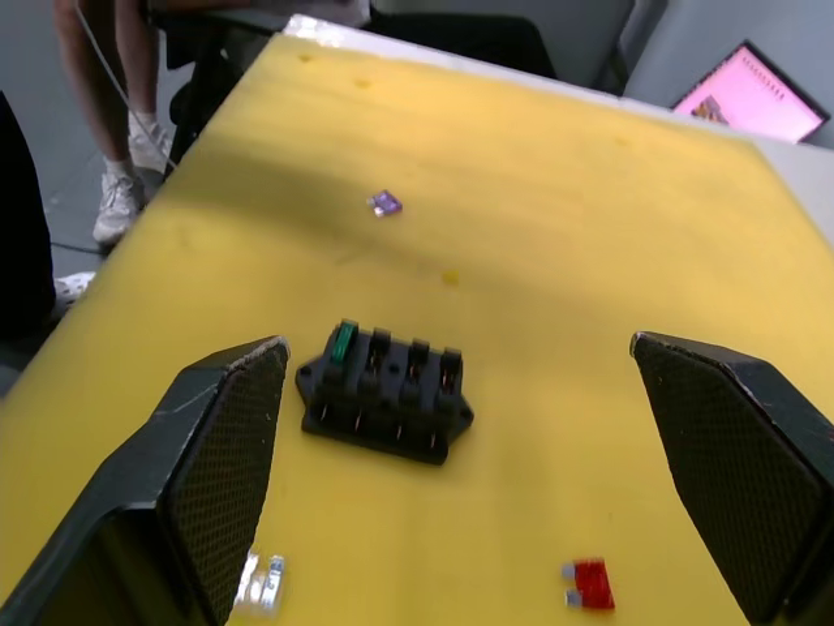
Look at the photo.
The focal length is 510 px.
The Euclidean distance from the black fuse box at (x=383, y=394) to the red fuse at (x=592, y=594) measures 11.2 cm.
The Euclidean distance from the purple fuse at (x=386, y=205) to the green fuse at (x=348, y=329) measures 14.8 cm.
Comparing the green fuse at (x=348, y=329) and the purple fuse at (x=386, y=205), the smaller distance from the camera belongs to the green fuse.
Width-wise, the black fuse box comes in at 4.7 cm.
The span of the black fuse box along its longest direction is 8.2 cm.
